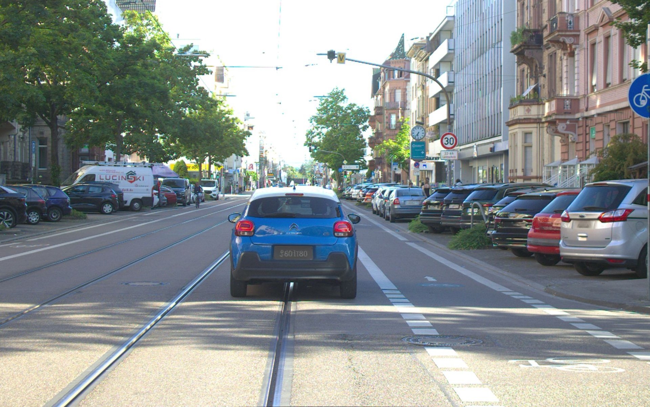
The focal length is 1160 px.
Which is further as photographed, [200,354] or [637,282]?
[637,282]

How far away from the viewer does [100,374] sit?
9.43 m

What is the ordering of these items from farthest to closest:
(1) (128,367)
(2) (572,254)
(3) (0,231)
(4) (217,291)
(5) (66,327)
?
(3) (0,231)
(2) (572,254)
(4) (217,291)
(5) (66,327)
(1) (128,367)

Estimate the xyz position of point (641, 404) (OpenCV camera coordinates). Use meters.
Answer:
(2.26, 1.45, 8.24)

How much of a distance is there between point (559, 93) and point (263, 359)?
51105 millimetres

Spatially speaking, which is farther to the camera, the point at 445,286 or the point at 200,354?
the point at 445,286

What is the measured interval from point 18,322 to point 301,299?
4.02 m

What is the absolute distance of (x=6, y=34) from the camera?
34.4 meters

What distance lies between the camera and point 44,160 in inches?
2906

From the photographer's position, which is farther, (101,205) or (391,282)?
(101,205)

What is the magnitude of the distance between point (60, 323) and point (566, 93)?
158 feet

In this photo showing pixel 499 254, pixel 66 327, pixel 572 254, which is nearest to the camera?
pixel 66 327

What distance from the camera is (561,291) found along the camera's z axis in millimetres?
16792

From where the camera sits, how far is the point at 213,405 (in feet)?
26.6

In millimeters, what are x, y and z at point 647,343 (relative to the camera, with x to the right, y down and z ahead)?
(3237, 1426, 11584)

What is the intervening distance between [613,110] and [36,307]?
3738cm

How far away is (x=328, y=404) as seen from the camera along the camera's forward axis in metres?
8.18

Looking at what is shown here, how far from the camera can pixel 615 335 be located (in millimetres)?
11962

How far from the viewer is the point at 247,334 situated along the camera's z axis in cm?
1179

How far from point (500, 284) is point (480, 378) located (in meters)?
9.88

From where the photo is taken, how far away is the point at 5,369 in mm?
9566

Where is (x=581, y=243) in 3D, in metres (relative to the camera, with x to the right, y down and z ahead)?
(4.31, 0.72, 19.35)

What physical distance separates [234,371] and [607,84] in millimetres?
42726
